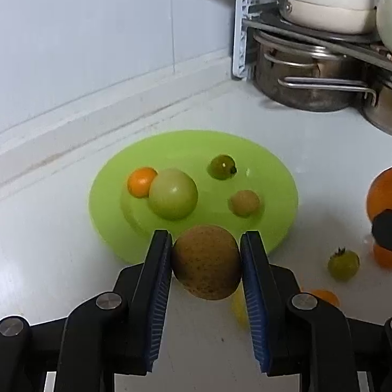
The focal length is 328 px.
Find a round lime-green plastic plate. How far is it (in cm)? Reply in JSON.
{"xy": [268, 179], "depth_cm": 36.4}
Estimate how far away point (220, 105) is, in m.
0.533
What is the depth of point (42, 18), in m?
0.332
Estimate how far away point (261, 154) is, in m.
0.394
